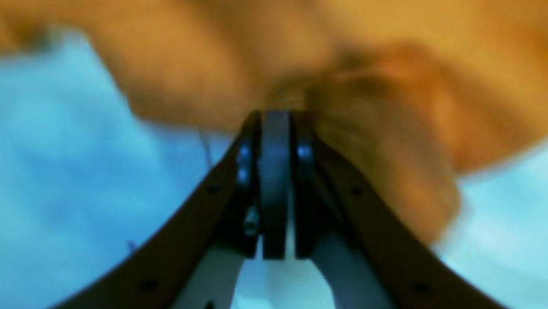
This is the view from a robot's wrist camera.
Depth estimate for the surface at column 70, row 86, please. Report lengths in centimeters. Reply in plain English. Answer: 12.4cm from the camera.
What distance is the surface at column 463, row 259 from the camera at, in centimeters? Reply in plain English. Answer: The depth is 12.4cm.
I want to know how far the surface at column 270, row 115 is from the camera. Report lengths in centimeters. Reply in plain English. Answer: Close to 10.3cm.
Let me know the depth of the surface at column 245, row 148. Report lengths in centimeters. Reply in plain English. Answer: The camera is 9.5cm from the surface at column 245, row 148.
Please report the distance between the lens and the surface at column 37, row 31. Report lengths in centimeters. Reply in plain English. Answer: It's roughly 11.8cm from the lens.
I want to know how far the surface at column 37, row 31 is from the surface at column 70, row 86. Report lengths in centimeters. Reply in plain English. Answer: Somewhere around 2.0cm.
